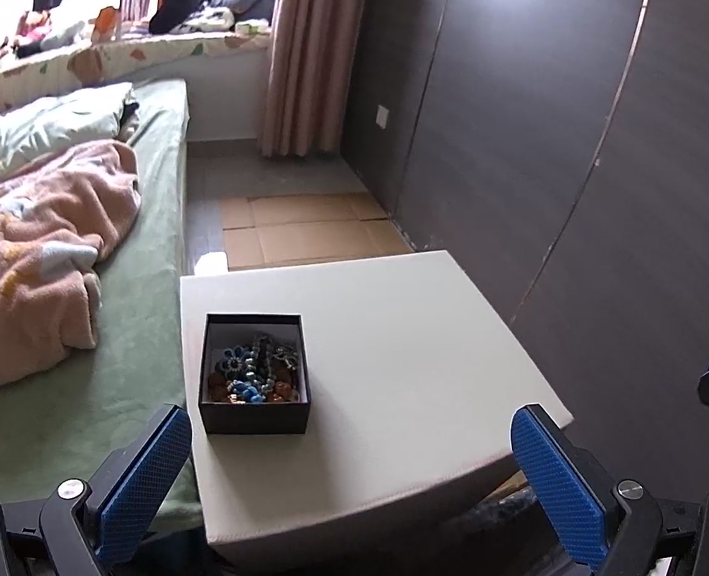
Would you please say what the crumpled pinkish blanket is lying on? On the green-covered bed
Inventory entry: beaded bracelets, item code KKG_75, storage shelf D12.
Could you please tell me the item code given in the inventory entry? The item code is KKG_75.
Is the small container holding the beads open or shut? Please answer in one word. Open
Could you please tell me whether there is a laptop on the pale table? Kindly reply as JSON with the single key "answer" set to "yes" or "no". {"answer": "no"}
camera to the spot at (484, 415) distance pls
No need to be exact. 41 centimeters
